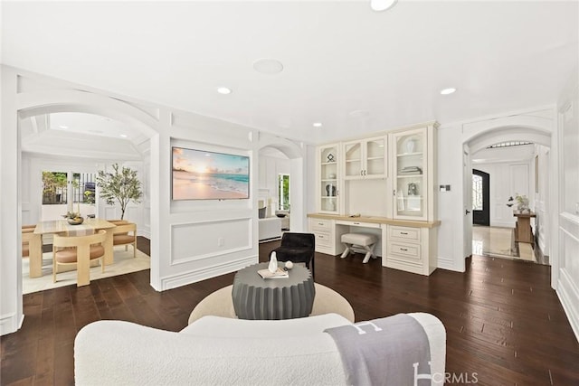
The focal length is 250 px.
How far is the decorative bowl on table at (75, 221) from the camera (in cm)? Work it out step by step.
Edge pixels: (67, 222), (83, 219)
True size ≈ 29.2 cm
Size in the image = √((83 - 67)² + (222 - 219)²) = 16 px
Distance = focal length × true size / size in the image = 250 × 29.2 / 16 = 456.2 cm
